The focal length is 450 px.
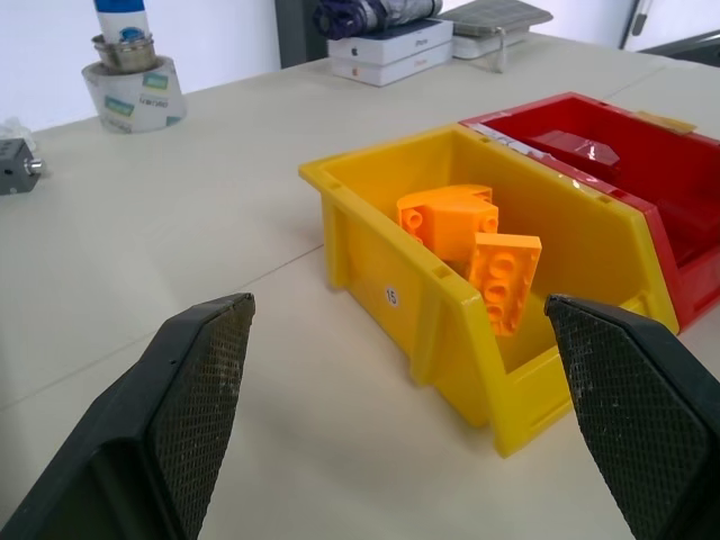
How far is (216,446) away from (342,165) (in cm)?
21.1

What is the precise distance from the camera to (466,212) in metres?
0.241

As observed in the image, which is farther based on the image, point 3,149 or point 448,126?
point 3,149

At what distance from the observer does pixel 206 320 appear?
0.079 m

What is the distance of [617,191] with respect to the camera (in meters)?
0.227

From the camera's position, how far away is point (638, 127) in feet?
1.024

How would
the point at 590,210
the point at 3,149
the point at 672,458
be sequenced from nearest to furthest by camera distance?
1. the point at 672,458
2. the point at 590,210
3. the point at 3,149

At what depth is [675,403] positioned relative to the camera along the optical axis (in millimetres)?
62

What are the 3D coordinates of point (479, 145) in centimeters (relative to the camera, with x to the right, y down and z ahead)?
(7.3, -7.9, 27.9)

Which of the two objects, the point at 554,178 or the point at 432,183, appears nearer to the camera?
the point at 554,178

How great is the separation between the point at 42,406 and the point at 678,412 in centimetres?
26.6

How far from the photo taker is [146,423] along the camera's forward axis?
57 mm

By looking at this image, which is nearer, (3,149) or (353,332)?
(353,332)

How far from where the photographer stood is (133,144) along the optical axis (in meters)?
0.466

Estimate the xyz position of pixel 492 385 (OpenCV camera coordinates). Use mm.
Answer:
(49, 43, 169)

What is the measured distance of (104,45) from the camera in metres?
0.449

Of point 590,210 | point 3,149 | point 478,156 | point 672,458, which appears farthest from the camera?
point 3,149

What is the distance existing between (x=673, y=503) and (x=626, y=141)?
32.3 cm

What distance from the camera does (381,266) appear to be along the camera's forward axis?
22.9 centimetres

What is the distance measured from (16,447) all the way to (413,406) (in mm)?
188

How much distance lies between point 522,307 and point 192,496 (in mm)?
198

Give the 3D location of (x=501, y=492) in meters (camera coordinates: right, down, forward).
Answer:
(0.057, 0.090, 0.182)

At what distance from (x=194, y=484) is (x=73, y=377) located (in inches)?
8.44
